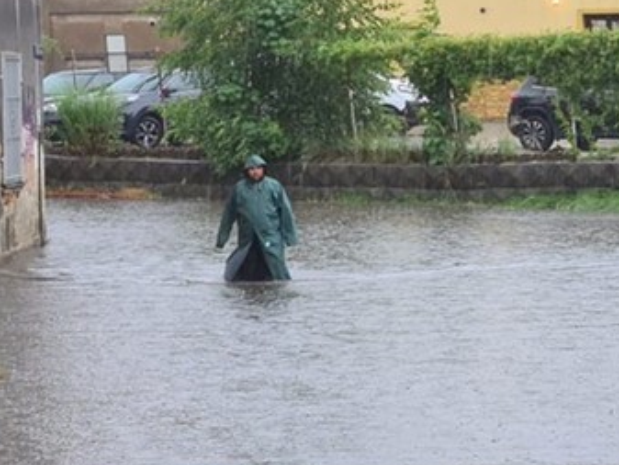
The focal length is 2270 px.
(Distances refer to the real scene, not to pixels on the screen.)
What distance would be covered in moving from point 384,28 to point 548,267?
46.7 ft

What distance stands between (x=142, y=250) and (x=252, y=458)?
1408cm

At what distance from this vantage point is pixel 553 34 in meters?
33.0

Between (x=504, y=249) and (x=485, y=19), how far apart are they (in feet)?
88.5

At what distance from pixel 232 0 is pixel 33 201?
9.58 meters

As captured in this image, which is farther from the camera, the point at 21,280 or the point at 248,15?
the point at 248,15

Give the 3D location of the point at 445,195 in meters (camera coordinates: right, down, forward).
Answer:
(1.99, -0.54, 33.25)

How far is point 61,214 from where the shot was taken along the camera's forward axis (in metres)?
32.1

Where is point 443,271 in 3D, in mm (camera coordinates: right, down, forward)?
(1309, 377, 22169)

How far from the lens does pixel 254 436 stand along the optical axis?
1233cm

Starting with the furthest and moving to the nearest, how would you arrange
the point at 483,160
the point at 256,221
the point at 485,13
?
1. the point at 485,13
2. the point at 483,160
3. the point at 256,221

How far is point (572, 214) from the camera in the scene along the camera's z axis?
1192 inches

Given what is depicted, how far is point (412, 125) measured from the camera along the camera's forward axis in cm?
3683

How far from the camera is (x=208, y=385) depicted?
47.4 ft

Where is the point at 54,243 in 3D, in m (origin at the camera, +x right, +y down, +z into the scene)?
(-3.02, 0.13, 27.16)

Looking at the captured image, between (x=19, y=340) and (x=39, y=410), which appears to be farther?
(x=19, y=340)

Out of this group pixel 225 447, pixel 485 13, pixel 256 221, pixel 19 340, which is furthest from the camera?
pixel 485 13

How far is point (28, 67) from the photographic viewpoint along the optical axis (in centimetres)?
2669

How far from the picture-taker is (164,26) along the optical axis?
3648 cm

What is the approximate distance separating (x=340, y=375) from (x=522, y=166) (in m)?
18.4

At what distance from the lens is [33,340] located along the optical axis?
17235 mm

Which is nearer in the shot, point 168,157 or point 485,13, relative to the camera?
point 168,157

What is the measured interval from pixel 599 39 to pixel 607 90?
0.82 metres
